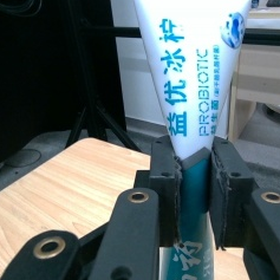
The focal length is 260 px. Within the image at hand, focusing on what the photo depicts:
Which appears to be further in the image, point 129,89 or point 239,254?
point 129,89

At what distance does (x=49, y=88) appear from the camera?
143.6 centimetres

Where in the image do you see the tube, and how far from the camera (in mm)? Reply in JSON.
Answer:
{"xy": [195, 88], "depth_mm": 80}

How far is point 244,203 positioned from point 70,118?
1.608 meters

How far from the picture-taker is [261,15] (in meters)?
1.033

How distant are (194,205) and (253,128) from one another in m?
1.710

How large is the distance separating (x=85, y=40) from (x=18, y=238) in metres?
1.114

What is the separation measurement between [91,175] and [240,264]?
0.274 metres

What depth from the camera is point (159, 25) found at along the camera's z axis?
7.6 cm

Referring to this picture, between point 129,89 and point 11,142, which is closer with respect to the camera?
point 11,142

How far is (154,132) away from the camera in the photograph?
166.9cm

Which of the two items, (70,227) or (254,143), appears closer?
(70,227)

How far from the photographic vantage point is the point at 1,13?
114.5cm

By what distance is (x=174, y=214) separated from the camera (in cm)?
7.8

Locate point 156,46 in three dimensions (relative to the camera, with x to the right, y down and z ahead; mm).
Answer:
(5, -29, 78)

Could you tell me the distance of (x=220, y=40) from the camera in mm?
76

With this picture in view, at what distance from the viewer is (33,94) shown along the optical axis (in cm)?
137.8

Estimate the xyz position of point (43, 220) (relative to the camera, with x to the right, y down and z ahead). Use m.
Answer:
(-0.136, 0.114, 0.380)
